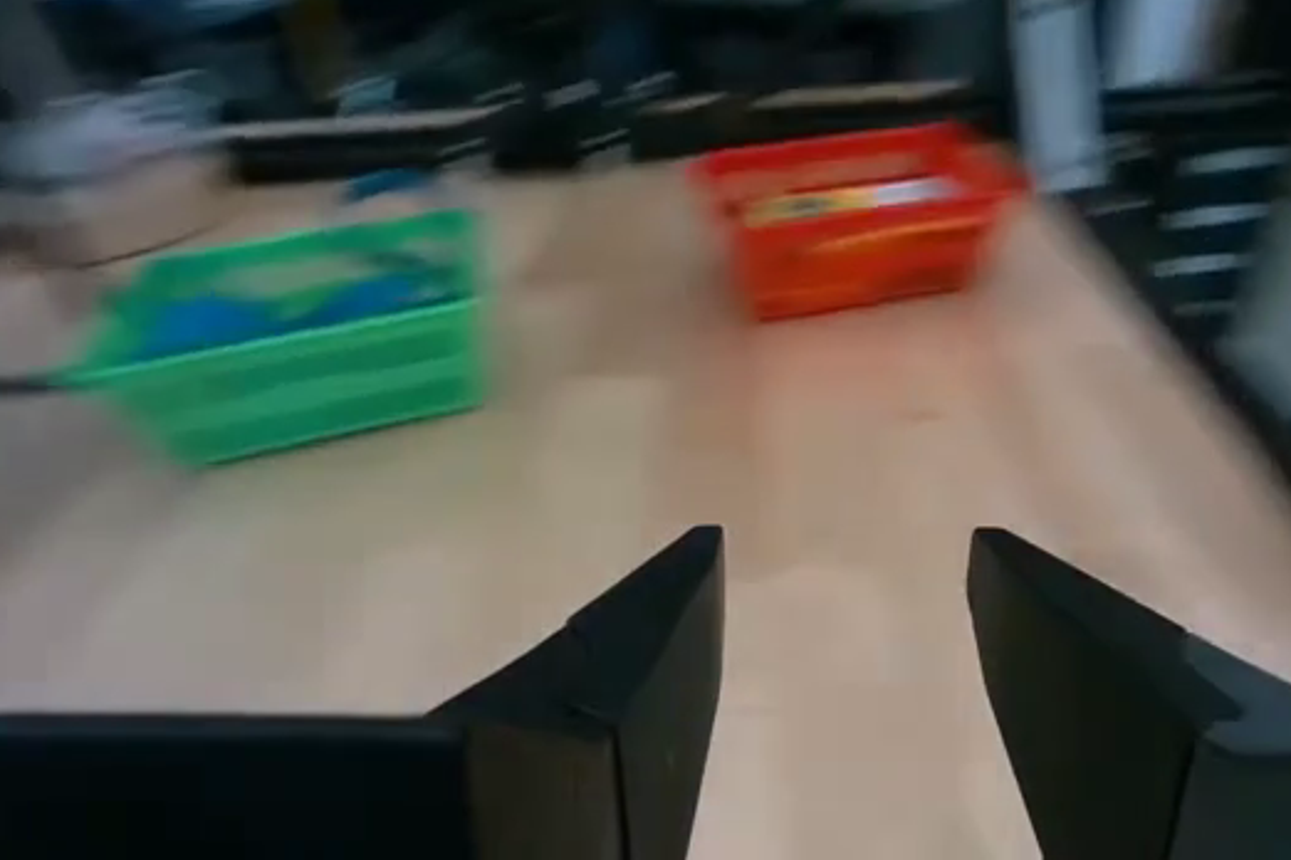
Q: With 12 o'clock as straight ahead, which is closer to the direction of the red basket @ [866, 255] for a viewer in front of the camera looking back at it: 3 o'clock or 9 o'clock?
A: 9 o'clock.
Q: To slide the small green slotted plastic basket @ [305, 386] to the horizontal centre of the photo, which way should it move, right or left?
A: Right.
